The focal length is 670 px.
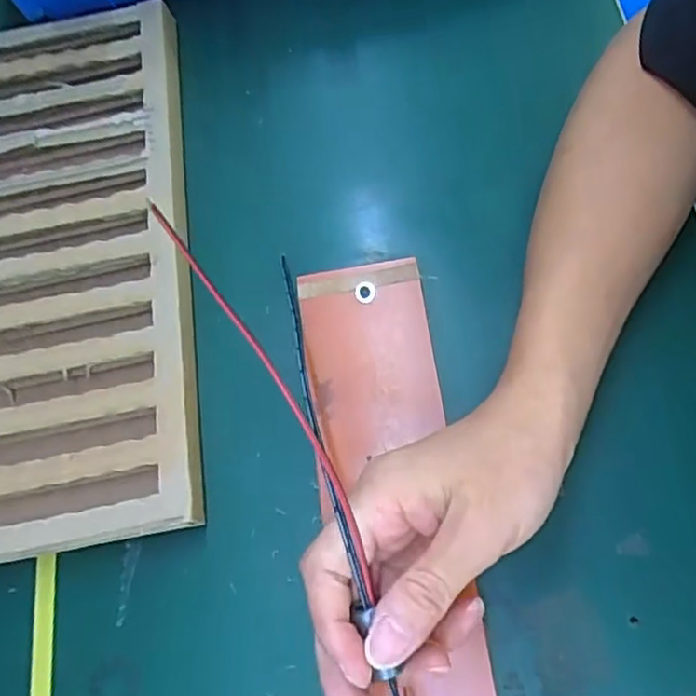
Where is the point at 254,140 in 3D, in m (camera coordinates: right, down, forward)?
(-0.061, -0.137, 0.437)

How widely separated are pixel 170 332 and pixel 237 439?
0.071 metres

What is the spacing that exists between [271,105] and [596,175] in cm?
22.8

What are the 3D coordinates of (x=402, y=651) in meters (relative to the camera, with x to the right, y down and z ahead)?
(0.021, 0.116, 0.263)

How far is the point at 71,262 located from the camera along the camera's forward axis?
0.400 meters

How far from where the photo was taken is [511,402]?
0.998ft

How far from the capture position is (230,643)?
1.143ft

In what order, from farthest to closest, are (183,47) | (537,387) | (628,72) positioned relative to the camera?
1. (183,47)
2. (628,72)
3. (537,387)

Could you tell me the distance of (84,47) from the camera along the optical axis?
45.5cm

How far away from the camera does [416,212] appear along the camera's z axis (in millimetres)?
408

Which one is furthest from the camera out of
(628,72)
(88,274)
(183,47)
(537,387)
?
(183,47)

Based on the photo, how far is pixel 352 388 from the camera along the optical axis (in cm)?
37.1

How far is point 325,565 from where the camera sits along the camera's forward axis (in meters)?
0.275

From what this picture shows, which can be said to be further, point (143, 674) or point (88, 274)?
point (88, 274)

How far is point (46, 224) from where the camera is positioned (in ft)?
1.347

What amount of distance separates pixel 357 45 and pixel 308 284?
187 mm

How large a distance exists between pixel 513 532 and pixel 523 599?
0.266ft

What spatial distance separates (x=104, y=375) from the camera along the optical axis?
1.292ft

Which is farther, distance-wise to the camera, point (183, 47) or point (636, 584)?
point (183, 47)

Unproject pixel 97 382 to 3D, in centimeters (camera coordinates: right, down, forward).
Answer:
(-14.4, 1.9, 39.5)

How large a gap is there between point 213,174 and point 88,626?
265 mm

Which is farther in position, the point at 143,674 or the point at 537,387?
the point at 143,674
